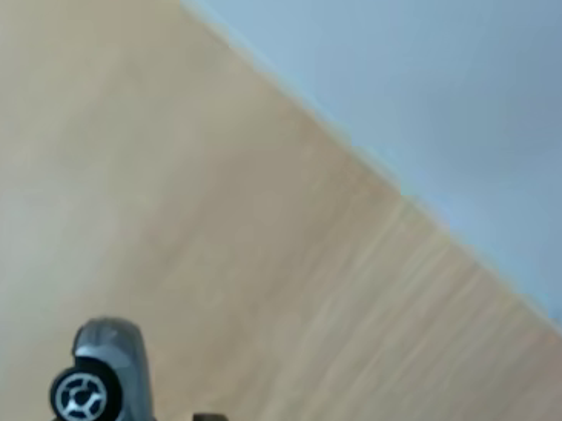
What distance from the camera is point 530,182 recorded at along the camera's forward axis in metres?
0.18

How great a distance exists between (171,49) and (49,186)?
57 mm

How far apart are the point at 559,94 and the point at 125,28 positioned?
127 millimetres

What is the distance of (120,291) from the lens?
173 millimetres

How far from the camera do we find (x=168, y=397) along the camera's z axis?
0.17 m

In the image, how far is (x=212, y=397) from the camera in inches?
6.69

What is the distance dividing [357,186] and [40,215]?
0.319 feet

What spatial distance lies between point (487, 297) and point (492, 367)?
2.1 cm

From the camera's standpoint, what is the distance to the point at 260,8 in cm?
18.8

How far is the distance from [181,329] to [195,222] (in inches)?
1.29

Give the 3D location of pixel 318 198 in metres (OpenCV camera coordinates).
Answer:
(0.011, -0.003, 0.186)

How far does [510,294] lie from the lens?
0.612ft

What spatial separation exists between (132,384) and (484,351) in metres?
0.12

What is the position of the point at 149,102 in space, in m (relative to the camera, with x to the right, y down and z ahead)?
(-0.041, -0.034, 0.187)

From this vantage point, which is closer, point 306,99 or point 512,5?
point 512,5

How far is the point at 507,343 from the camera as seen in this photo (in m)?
0.18

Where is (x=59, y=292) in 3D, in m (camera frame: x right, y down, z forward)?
(-0.067, 0.024, 0.171)

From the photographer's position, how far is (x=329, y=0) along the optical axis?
7.17 inches

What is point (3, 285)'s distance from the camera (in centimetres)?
17.0
